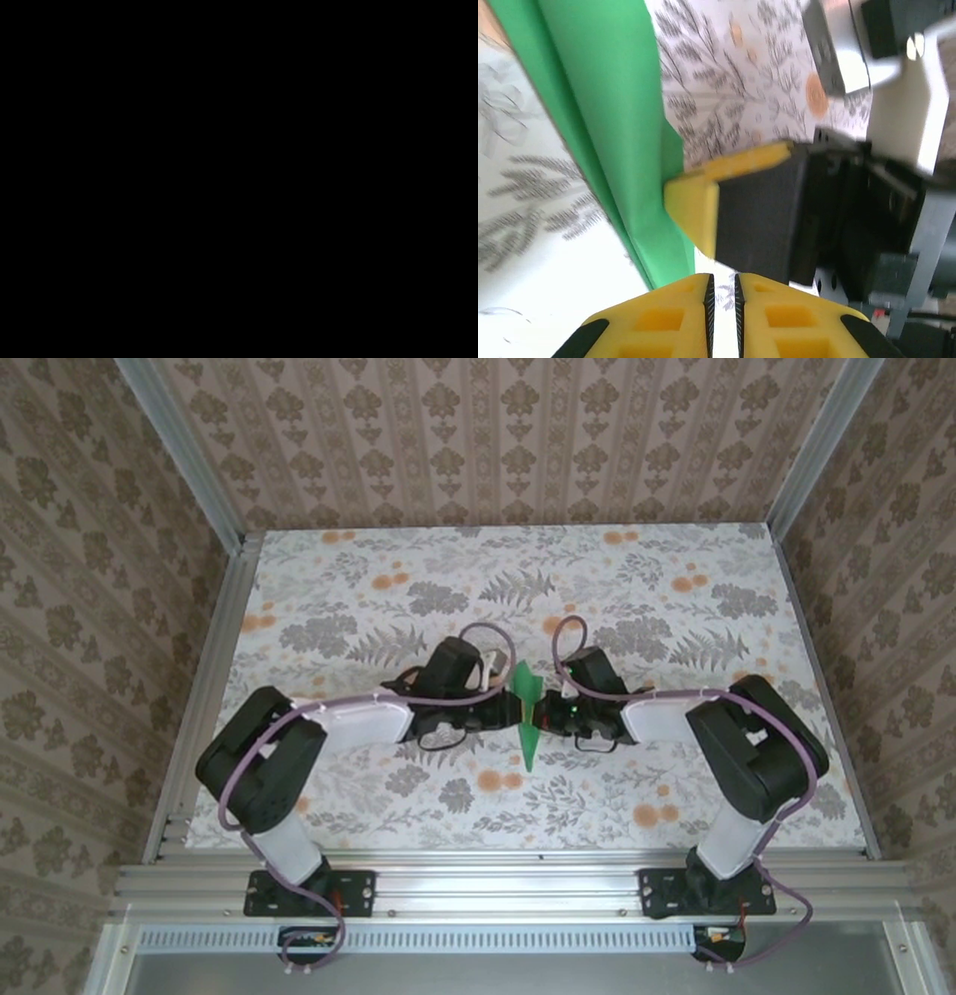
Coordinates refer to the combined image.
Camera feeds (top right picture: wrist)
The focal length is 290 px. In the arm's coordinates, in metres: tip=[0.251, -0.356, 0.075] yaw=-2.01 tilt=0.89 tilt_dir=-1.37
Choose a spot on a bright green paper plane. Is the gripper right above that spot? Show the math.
Bright green paper plane: at (606, 97)
Going straight down, the gripper lands at: (637, 257)
Error right in the picture ≈ -0.021 m
Error up in the picture ≈ 0.068 m
Picture right, in the arm's axes = (cos(yaw), sin(yaw)) = (cos(-2.01), sin(-2.01)) = (-0.425, -0.905)
Picture up, in the arm's axes = (-sin(yaw), cos(yaw)) = (0.905, -0.425)
Move = error right × picture right + error up × picture up = -0.021 × (-0.425, -0.905) + 0.068 × (0.905, -0.425) = (0.070, -0.010) m
Target = tip + move = (0.251, -0.356) + (0.070, -0.010) = (0.321, -0.366) m
Length of the move = √(0.070² + (-0.010)²) = 0.071 m
Lined up (within 0.02 m)? 0.071 ≥ 0.02, so no
